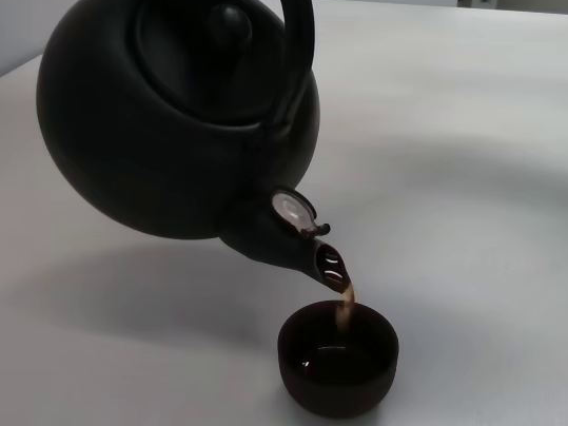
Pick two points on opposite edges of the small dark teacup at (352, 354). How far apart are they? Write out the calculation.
True size ≈ 5.2 cm
Edges: (281, 378), (397, 339)
Size in pixels = √((397 - 281)² + (378 - 339)²) = 122 px
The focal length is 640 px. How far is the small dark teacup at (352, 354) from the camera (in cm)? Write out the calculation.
Distance from the camera = focal length × true size / size in pixels = 640 × 5.2 / 122 = 27.3 cm
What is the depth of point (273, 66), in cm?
27.8
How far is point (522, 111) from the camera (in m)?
0.540
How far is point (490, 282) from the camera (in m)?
0.353
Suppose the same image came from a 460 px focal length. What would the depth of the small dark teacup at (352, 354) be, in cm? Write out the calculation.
Distance from the camera = focal length × true size / size in pixels = 460 × 5.2 / 122 = 19.6 cm
